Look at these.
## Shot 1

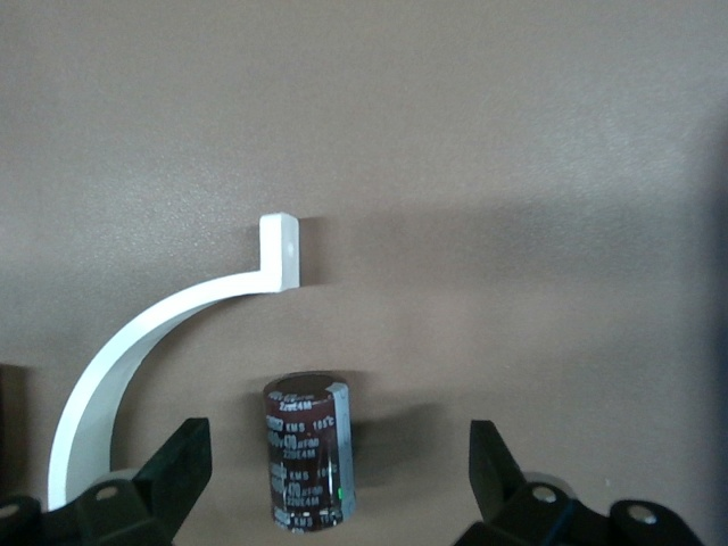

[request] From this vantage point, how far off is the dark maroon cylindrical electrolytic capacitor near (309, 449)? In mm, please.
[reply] 140 millimetres.
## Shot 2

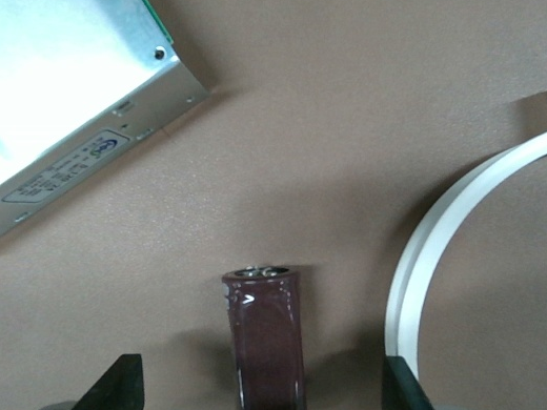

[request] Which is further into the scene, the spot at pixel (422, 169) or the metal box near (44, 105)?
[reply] The spot at pixel (422, 169).
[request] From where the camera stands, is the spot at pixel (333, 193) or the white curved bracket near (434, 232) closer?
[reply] The white curved bracket near (434, 232).
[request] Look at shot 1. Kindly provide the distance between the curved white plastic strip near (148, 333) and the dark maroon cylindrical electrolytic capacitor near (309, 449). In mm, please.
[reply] 64 millimetres.
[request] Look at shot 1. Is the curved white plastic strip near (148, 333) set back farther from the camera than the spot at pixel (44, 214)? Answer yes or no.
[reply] No.
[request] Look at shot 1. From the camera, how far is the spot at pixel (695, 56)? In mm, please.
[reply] 151 millimetres.
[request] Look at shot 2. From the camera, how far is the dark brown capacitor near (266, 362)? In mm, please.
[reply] 145 millimetres.
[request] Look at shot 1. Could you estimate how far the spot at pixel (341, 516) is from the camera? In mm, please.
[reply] 146 millimetres.
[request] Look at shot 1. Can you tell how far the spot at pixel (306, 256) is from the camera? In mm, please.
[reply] 162 millimetres.
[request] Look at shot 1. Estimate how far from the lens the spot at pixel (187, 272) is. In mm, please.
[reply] 164 millimetres.
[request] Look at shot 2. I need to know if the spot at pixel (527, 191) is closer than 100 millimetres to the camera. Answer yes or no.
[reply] No.
